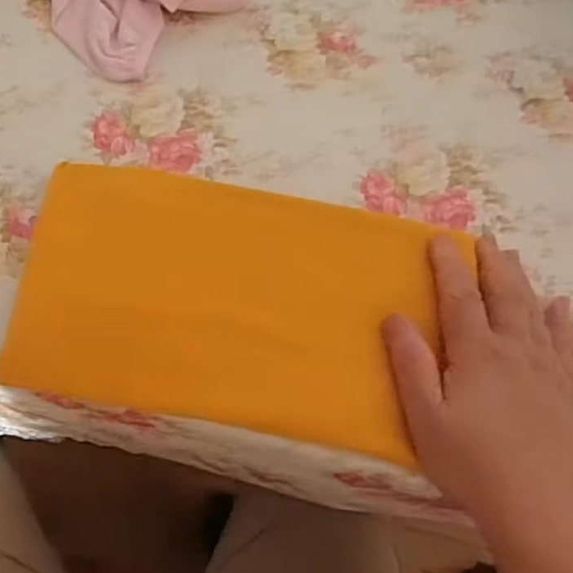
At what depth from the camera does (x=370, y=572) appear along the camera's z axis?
1.926ft

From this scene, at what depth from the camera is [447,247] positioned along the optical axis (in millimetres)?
430

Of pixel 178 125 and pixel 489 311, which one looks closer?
pixel 489 311

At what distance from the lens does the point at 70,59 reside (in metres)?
0.445

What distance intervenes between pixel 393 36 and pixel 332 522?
1.350 ft

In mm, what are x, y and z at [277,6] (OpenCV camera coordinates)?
(-12, -217, 509)

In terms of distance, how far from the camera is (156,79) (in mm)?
457

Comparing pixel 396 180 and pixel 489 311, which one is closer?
pixel 489 311

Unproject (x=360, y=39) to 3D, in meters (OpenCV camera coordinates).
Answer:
(0.050, -0.187, 0.511)

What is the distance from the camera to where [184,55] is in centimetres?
47.1

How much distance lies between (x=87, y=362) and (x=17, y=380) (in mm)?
41

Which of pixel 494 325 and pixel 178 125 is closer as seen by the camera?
pixel 494 325

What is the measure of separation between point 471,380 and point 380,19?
298 mm

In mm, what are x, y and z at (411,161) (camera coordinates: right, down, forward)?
(80, -86, 475)

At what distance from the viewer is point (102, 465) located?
1063 millimetres

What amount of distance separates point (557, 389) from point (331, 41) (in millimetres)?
288

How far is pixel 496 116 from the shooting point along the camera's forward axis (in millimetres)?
511

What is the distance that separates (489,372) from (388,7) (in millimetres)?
306

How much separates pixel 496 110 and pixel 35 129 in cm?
33.2

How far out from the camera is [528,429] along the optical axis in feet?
1.220

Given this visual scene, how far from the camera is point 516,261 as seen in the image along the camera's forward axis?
443mm
